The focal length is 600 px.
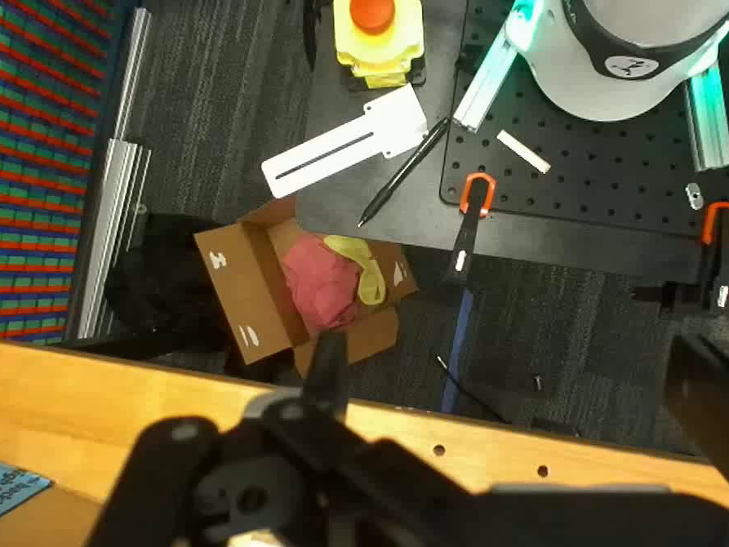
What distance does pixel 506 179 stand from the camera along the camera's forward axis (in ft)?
1.92

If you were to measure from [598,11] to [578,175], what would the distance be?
0.618ft

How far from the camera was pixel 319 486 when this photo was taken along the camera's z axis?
0.321 ft

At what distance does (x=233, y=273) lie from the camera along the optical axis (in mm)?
1246

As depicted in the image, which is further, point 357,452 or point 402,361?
point 402,361

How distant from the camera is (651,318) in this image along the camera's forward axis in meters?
1.32

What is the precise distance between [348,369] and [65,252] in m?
0.69

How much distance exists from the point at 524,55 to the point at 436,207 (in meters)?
0.17

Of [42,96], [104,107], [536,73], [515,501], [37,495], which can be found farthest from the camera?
[104,107]

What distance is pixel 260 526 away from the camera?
0.385ft

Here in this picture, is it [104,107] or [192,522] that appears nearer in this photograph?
[192,522]

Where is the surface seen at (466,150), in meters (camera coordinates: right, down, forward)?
(0.102, -0.123, 0.595)

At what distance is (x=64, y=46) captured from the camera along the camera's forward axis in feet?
4.20

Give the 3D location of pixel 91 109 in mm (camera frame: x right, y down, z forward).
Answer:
(-618, -373, 1399)

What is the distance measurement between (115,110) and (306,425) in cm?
154.5

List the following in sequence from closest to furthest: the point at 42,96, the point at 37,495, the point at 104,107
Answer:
1. the point at 37,495
2. the point at 42,96
3. the point at 104,107

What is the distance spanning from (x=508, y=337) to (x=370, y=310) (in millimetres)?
327

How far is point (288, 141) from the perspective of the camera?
4.893ft

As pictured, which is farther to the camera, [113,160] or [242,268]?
[113,160]

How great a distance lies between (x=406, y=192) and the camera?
2.022 feet

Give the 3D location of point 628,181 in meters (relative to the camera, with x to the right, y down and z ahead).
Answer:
(0.254, -0.089, 0.564)

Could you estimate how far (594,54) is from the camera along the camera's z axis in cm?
45.9

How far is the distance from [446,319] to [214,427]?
4.292 feet
